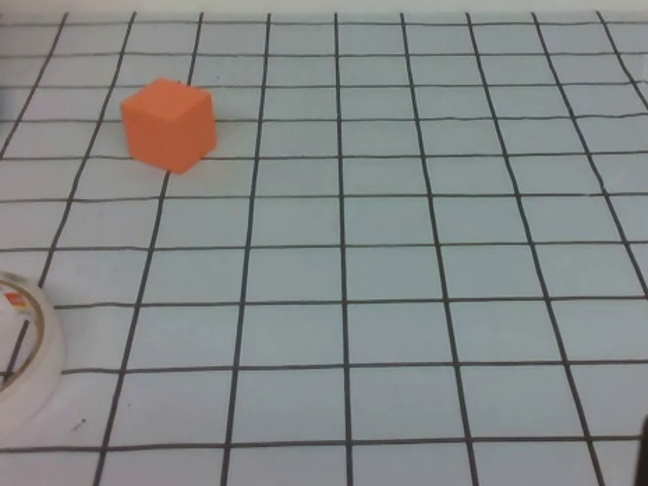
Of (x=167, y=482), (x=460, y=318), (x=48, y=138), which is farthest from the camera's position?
(x=48, y=138)

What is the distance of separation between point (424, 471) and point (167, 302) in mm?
150

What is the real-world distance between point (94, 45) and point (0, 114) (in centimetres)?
10.1

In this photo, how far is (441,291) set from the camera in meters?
0.418

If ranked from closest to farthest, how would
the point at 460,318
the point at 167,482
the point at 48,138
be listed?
the point at 167,482 → the point at 460,318 → the point at 48,138

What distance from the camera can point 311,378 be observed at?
0.375m

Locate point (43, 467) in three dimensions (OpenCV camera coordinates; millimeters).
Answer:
(-110, 89, 339)

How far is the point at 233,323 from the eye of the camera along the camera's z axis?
400mm

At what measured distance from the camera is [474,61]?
597 mm

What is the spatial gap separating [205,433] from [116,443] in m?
0.036

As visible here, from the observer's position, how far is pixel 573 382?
0.375 m

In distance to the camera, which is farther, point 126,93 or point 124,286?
point 126,93

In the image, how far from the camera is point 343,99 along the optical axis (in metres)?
0.557

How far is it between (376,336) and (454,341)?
0.120 feet

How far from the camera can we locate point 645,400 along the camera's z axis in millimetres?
368

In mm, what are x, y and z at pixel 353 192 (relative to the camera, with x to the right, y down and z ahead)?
(17, -29, 479)

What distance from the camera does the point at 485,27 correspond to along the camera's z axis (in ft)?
2.098

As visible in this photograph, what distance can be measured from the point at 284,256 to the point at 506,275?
114mm

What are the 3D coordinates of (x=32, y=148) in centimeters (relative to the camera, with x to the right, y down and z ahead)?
(-17.3, -5.6, 51.0)

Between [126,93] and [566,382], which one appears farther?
[126,93]

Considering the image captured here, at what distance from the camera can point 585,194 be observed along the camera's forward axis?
481 mm

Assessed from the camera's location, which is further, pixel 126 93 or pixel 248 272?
pixel 126 93

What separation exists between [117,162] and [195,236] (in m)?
0.086
